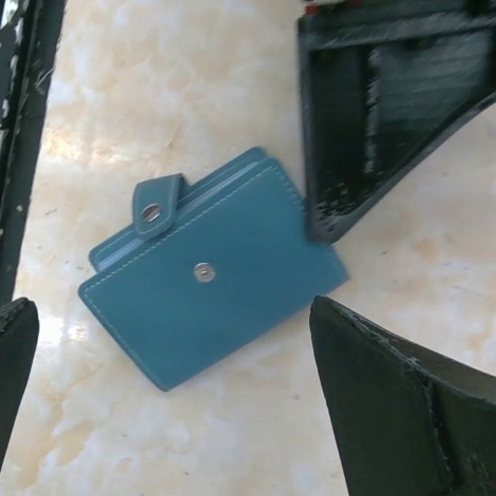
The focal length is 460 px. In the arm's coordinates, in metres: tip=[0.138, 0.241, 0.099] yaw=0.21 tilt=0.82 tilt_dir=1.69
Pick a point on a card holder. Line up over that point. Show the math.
Card holder: at (212, 269)
Going straight down, the gripper lands at: (164, 285)
Gap right in the picture ≈ 0.021 m
Gap up in the picture ≈ 0.008 m
Picture right, in the arm's axes = (cos(yaw), sin(yaw)) = (cos(0.21), sin(0.21)) = (0.978, 0.208)
Picture up, in the arm's axes = (-sin(yaw), cos(yaw)) = (-0.208, 0.978)
Move = gap right · picture right + gap up · picture up = 0.021 · (0.978, 0.208) + 0.008 · (-0.208, 0.978) = (0.019, 0.012) m
New position = tip + move = (0.138, 0.241) + (0.019, 0.012) = (0.157, 0.253) m
Distance to move = √(0.019² + 0.012²) = 0.022 m
Lined up already (within 0.02 m)? 0.022 ≥ 0.02, so no
